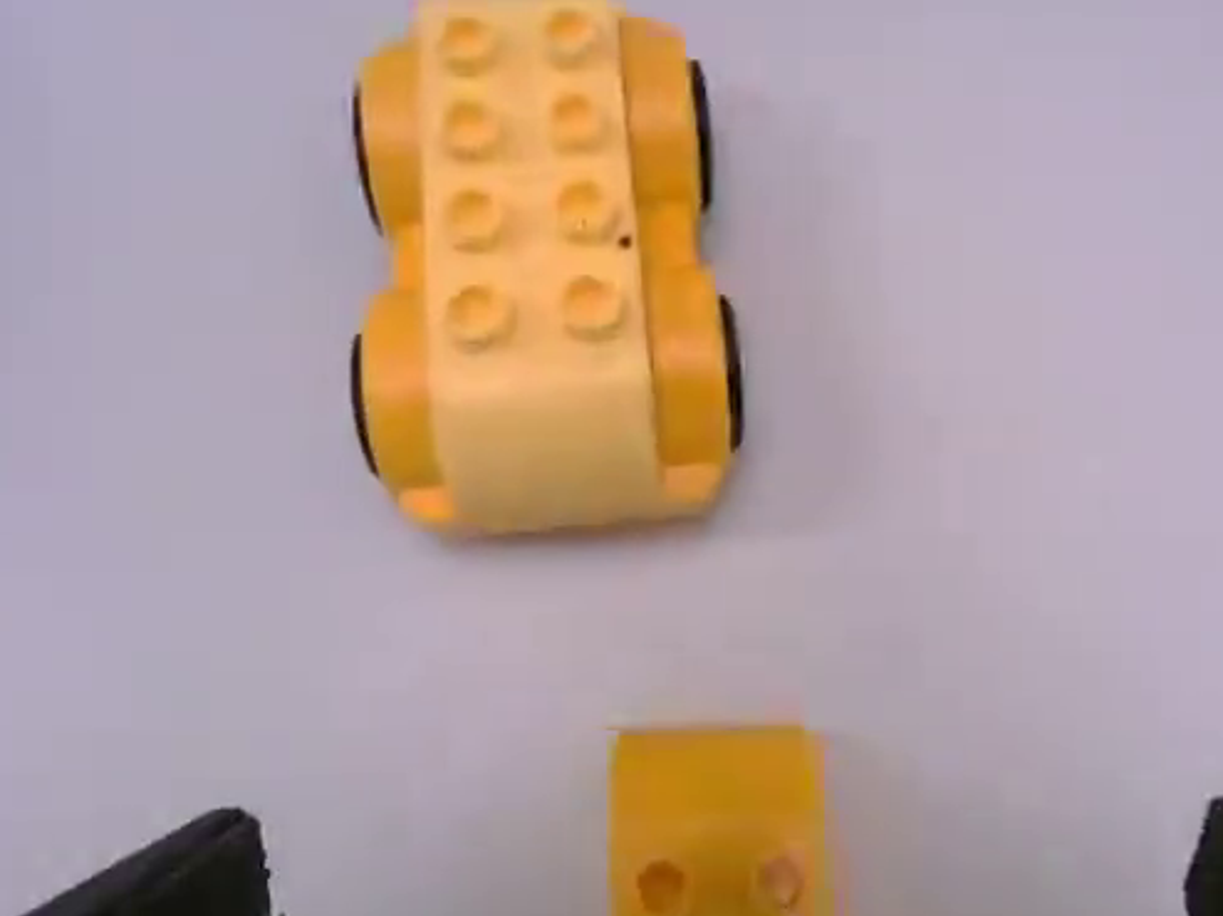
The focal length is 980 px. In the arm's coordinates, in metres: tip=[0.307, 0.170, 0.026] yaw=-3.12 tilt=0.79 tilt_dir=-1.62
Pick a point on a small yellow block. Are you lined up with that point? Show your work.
Small yellow block: at (721, 803)
Going straight down, the gripper lands at: (717, 855)
Error right in the picture ≈ 0.001 m
Error up in the picture ≈ 0.007 m
Picture right, in the arm's axes = (cos(yaw), sin(yaw)) = (cos(-3.12), sin(-3.12)) = (-1.000, -0.022)
Picture up, in the arm's axes = (-sin(yaw), cos(yaw)) = (0.022, -1.000)
Move = error right × picture right + error up × picture up = 0.001 × (-1.000, -0.022) + 0.007 × (0.022, -1.000) = (-0.001, -0.007) m
Target = tip + move = (0.307, 0.170) + (-0.001, -0.007) = (0.306, 0.163) m
Distance to move = √((-0.001)² + (-0.007)²) = 0.007 m
Lined up (within 0.02 m)? 0.007 < 0.02, so yes
